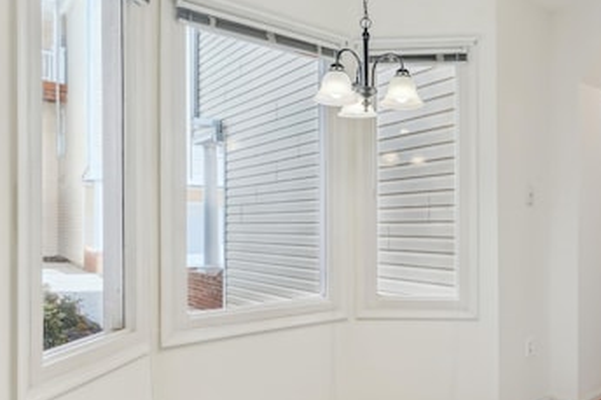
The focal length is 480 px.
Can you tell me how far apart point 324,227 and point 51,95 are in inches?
59.6

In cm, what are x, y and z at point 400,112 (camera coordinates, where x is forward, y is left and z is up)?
(308, -66, 56)

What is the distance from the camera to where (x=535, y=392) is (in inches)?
115

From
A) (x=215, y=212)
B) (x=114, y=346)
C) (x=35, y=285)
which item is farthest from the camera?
(x=215, y=212)

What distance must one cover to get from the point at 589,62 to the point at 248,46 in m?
2.15

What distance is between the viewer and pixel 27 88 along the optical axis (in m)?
1.86

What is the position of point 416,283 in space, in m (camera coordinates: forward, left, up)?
(3.00, -0.75, -0.54)

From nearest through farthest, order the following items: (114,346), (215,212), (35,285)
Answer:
(35,285) < (114,346) < (215,212)

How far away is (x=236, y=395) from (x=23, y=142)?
156 cm

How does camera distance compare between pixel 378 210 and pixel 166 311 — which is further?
pixel 378 210

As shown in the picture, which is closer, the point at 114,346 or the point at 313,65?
the point at 114,346

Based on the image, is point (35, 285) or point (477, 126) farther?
point (477, 126)

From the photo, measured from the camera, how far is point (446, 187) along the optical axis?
2968 millimetres

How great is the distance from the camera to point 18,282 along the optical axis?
175 cm

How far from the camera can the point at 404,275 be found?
9.93 ft

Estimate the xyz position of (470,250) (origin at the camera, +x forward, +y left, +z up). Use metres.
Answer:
(2.84, -1.06, -0.31)

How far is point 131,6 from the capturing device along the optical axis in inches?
97.0

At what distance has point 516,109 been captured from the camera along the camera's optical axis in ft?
9.58

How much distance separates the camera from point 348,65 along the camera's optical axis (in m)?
3.12

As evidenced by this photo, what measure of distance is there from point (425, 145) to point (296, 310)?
1298 mm

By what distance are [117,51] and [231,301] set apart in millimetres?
1327

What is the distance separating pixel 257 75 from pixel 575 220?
7.30 ft

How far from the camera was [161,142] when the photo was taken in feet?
8.26
